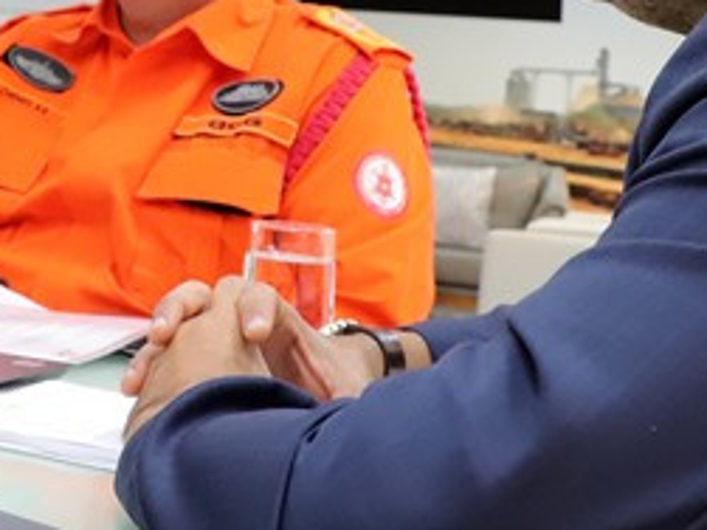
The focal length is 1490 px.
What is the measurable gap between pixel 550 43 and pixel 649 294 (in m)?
10.4

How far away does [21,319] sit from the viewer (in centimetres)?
143

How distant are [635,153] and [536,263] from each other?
11.1ft

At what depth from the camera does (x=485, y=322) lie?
4.10ft

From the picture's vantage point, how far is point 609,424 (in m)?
0.58

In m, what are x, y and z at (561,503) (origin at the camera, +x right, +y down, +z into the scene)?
(0.08, 0.09, 0.58)

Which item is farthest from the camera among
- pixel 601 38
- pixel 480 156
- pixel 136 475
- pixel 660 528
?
pixel 601 38

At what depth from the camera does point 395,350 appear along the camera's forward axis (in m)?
1.14

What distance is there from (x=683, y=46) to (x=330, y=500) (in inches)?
10.6

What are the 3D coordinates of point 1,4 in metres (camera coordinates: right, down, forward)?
(-3.11, -2.29, 12.79)

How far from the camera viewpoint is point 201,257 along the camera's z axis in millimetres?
1824

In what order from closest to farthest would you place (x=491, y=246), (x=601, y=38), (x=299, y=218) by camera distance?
1. (x=299, y=218)
2. (x=491, y=246)
3. (x=601, y=38)

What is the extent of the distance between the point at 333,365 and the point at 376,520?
42 cm

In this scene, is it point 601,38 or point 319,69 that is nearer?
point 319,69

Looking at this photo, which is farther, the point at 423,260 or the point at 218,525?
the point at 423,260

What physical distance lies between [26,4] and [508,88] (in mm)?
4539

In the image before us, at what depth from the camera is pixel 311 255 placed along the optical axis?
130 cm

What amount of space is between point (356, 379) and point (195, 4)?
115 centimetres

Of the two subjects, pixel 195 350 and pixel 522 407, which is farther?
pixel 195 350

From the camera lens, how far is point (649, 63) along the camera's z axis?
10344 millimetres

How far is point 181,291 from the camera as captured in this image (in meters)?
0.94

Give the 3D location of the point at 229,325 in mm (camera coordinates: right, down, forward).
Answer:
(-76, 36, 904)

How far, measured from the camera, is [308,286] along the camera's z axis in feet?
4.21
